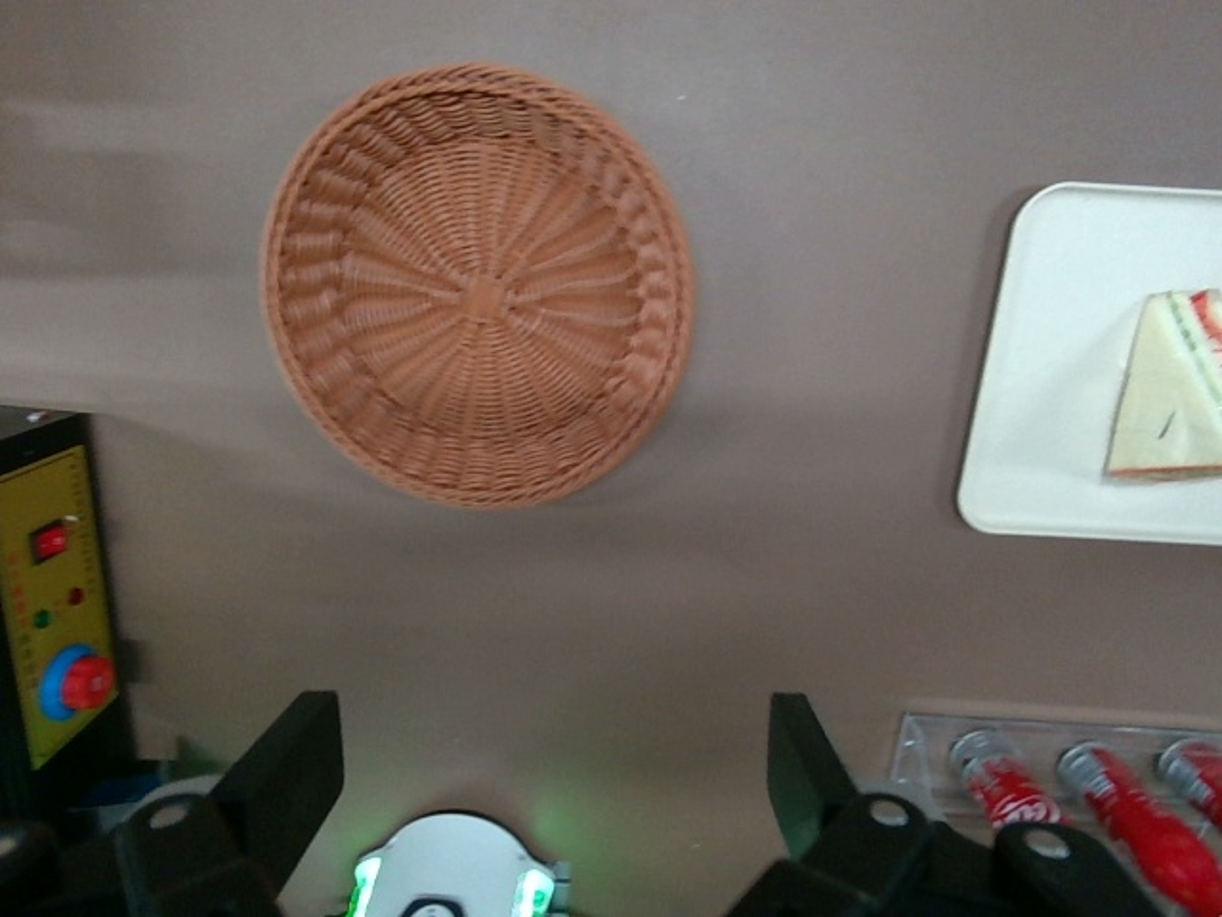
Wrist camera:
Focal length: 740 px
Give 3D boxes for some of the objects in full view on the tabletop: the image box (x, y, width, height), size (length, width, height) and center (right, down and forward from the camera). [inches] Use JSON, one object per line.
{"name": "round wicker basket", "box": [263, 65, 430, 443], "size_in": [11.1, 11.1, 2.3], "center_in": [-3.6, -4.4, 20.7]}

